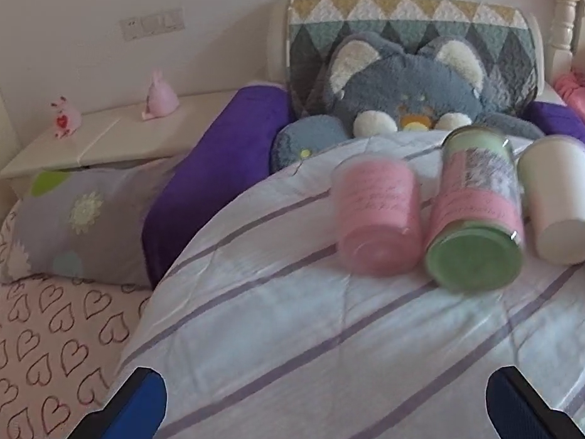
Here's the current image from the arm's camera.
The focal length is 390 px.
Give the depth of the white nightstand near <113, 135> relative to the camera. 107.3 cm
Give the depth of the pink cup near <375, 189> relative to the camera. 24.9 cm
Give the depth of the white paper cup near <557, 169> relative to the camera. 25.3 cm
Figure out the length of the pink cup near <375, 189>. 8.4 cm
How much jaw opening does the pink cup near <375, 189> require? 5.5 cm
